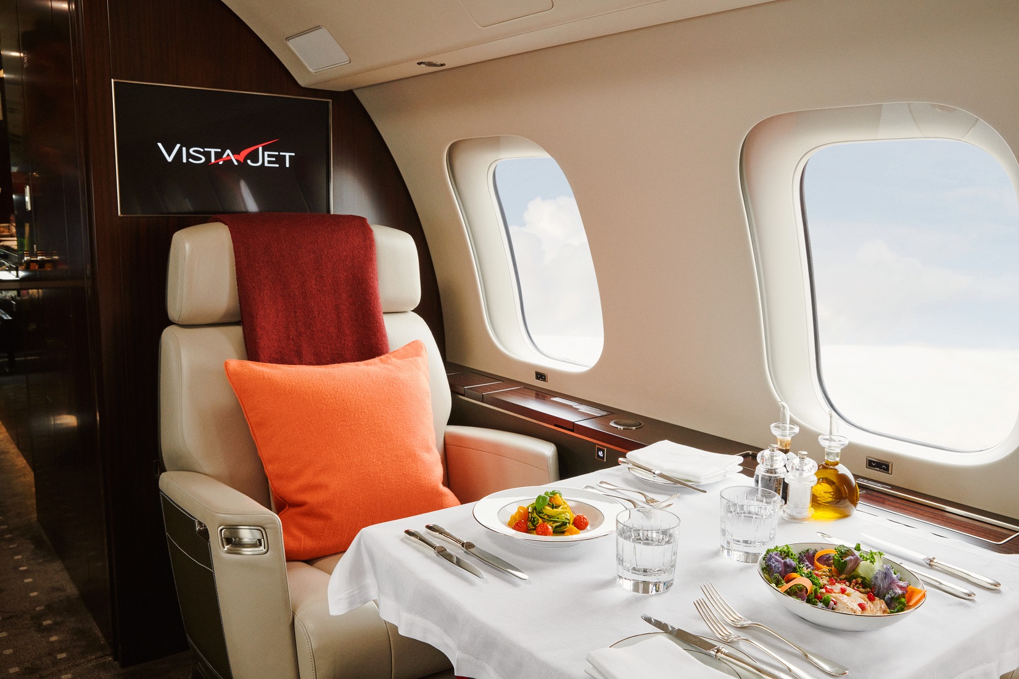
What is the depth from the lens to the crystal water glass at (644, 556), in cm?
119.0
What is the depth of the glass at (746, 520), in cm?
129.5
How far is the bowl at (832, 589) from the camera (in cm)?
112.5
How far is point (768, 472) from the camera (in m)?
1.453
